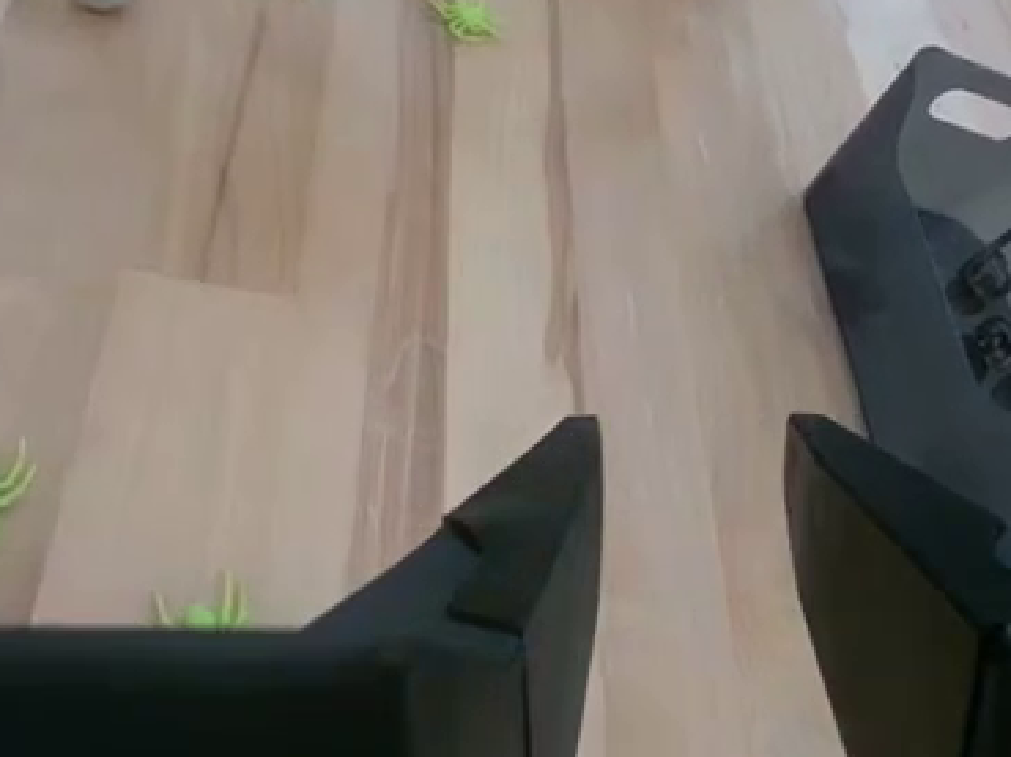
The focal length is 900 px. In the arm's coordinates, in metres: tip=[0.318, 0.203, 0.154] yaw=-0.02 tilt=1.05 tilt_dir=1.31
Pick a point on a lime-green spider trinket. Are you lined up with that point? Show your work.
Lime-green spider trinket: pixel (464, 9)
Going straight down, the gripper lands at: (411, 706)
Error right in the image ~ -0.017 m (measured in the arm's xy plane; from this camera angle, the point appears right of the landing spot)
Error up in the image ~ 0.259 m
Image right, in the arm's axes = (cos(yaw), sin(yaw)) = (cos(-0.02), sin(-0.02)) = (1.000, -0.020)
Image up, in the arm's axes = (-sin(yaw), cos(yaw)) = (0.020, 1.000)
Move = error right * image right + error up * image up = -0.017 * (1.000, -0.020) + 0.259 * (0.020, 1.000) = (-0.012, 0.259) m
New position = tip + move = (0.318, 0.203) + (-0.012, 0.259) = (0.306, 0.462) m
Distance to move = sqrt((-0.012)**2 + 0.259**2) = 0.259 m
Lined up (within 0.02 m)? 0.259 >= 0.02, so no
